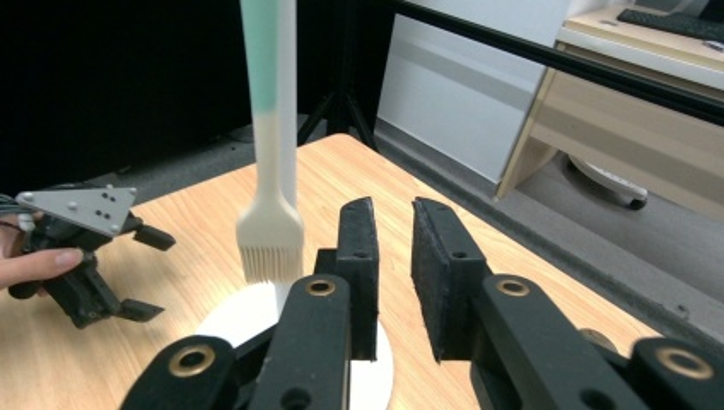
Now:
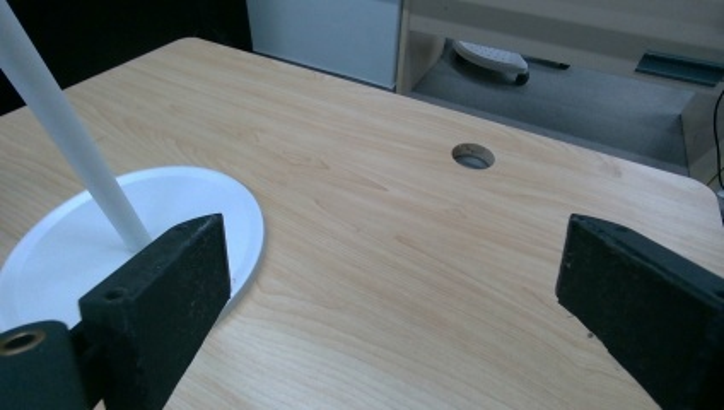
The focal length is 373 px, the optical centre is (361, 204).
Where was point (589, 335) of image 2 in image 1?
out of view
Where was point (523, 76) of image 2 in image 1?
[639, 201]
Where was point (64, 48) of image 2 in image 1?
[225, 86]
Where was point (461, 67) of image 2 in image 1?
[571, 174]
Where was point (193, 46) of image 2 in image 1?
[346, 144]
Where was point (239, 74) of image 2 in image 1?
[383, 186]
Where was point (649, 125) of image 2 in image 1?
out of view
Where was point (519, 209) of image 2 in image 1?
out of view
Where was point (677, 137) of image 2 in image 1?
out of view
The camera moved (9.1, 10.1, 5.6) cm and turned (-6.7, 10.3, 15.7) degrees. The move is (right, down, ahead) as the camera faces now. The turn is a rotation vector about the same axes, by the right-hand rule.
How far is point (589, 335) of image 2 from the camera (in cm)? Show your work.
Same point in image 1: out of view, so can't triangulate
Estimated depth ≈ 27.8 cm
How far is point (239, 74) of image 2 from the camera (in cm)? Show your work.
Same point in image 1: (383, 186)
Lens distortion: small
Corrected for the turn = (383, 186) rotated by (6.7, -10.3, -15.7) degrees = (304, 146)
Shift in y = 146 - 74 = 72 px
Pixels from centre = 146 - 204 = -58 px
Depth = (focal length × move down - pixels from centre × move ahead) / shift = (373 × 10.1 - (-58) × 5.6) / 72 = (3767.3 - (-324.8)) / 72 = 4092.1 / 72 = 56.8 cm
